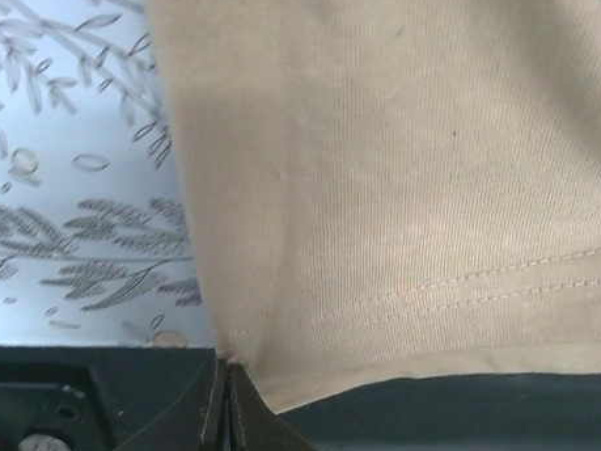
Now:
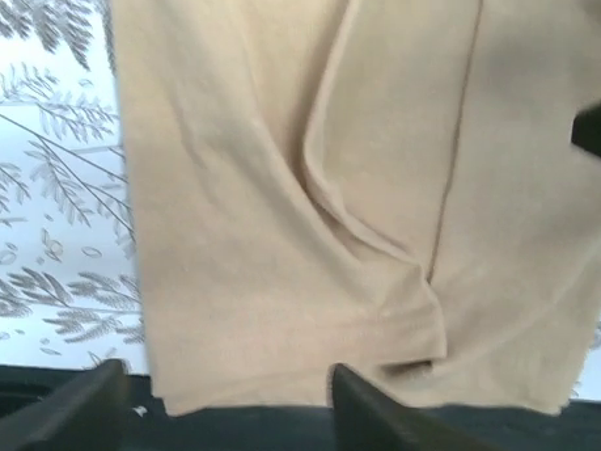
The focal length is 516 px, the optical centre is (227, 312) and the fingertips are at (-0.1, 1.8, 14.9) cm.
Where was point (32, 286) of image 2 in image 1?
[6, 231]
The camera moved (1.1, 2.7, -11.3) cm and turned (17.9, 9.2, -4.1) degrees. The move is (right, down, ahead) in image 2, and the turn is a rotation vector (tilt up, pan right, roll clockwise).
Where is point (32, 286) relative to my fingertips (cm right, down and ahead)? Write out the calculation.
Same point in image 1: (6, 231)
Lens distortion: small
Corrected for the turn = (6, 231) rotated by (-17.9, -9.2, 4.1) degrees = (-98, 374)
Shift in x = -98 − 32 = -130 px
Pixels from centre = -98 − 227 = -325 px
Depth = (focal length × move right − pixels from centre × move ahead) / shift = (516 × 1.1 − (-325) × (-11.3)) / (-130) = (567.6 − 3672.5) / (-130) = -3104.9 / (-130) = 23.9 cm
Right of the camera = (x − centre x) × depth / focal length = (32 − 227) × 23.9 / 516 = -9.0 cm
Down from the camera = (y − centre y) × depth / focal length = (286 − 312) × 23.9 / 516 = -1.2 cm
Offset = (right, down, depth) − fingertips = (-9.0, -1.2, 23.9) − (-0.1, 1.8, 14.9) = (-8.9, -3.0, 9.0) cm
Would closing now pinch that exact spot? no
